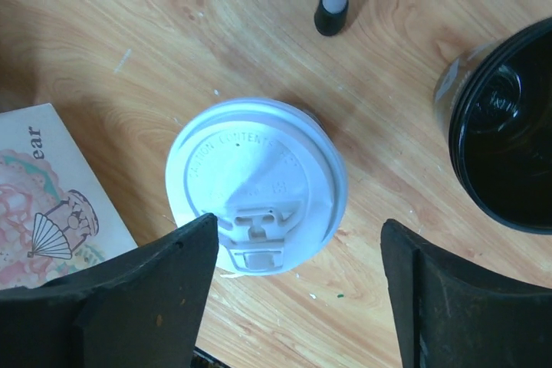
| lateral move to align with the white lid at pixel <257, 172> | left by 19 millimetres |
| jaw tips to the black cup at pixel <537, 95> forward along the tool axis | 85 millimetres |
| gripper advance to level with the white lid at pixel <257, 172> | 17 millimetres |
